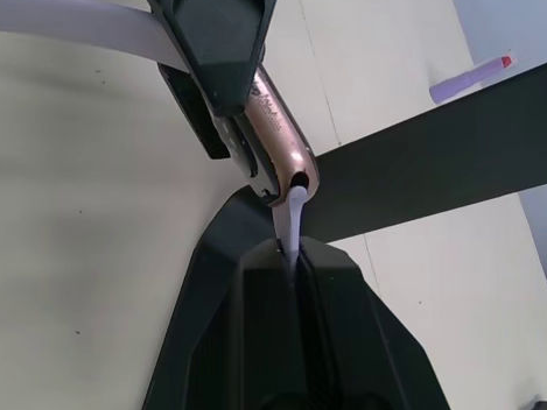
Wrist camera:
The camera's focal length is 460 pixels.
Which one is less deep in the scene, the spot at (280,100) or the spot at (435,152)? Use a full sentence.
Of the spot at (280,100) and the spot at (435,152), the camera is closer to the spot at (280,100).

Which one is less deep in the scene, the spot at (544,297) or the spot at (479,181)? Use a full sentence.
Of the spot at (544,297) and the spot at (479,181), the camera is closer to the spot at (479,181).

Which one is less deep in the scene, the spot at (380,262) or the spot at (290,212)? Use a full sentence.
Of the spot at (380,262) and the spot at (290,212), the camera is closer to the spot at (290,212).

Report the depth value at the spot at (50,35). Use a full sentence.
From where the picture was taken, the spot at (50,35) is about 9.2 cm away.

Now find how far the spot at (435,152) is from the spot at (280,100). Reply in plain English.
Straight-line distance, the spot at (280,100) to the spot at (435,152): 9.1 cm.

If you stretched a string from the spot at (380,262) straight to the spot at (544,297), how long would it be? Use a full sentence.
Measured in 3D, the distance from the spot at (380,262) to the spot at (544,297) is 38.4 cm.

